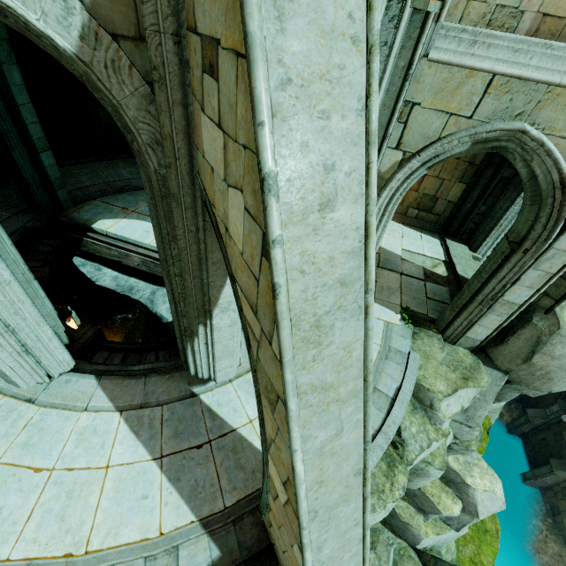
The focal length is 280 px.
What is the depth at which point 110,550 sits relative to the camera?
13.4 feet

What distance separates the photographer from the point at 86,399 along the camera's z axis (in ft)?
18.0

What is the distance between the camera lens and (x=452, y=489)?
474 inches

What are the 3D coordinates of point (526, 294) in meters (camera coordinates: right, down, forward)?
(5.38, 0.24, 6.25)

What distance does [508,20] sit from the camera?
4273mm

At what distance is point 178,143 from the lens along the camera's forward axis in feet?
9.11

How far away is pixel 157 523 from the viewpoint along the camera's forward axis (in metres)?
4.34

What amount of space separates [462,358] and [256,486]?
603 cm

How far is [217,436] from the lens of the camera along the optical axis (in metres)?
5.32

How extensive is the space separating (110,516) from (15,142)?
31.6 ft

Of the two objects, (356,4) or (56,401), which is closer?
(356,4)

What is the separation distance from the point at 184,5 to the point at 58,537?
6575mm

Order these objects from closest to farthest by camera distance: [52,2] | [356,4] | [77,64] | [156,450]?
[356,4], [52,2], [77,64], [156,450]

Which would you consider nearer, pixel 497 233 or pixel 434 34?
pixel 434 34

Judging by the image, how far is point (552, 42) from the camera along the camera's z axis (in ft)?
13.5

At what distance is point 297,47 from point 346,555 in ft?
14.3

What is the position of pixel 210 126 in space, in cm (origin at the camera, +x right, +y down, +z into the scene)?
(-57, -122, 222)

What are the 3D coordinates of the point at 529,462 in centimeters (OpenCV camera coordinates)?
(1772, 1288, 2036)

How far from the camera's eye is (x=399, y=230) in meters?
11.7

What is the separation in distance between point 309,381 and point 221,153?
71.8 inches

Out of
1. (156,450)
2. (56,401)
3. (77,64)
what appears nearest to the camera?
(77,64)

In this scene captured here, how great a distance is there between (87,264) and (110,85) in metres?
9.77

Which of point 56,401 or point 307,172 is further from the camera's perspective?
point 56,401
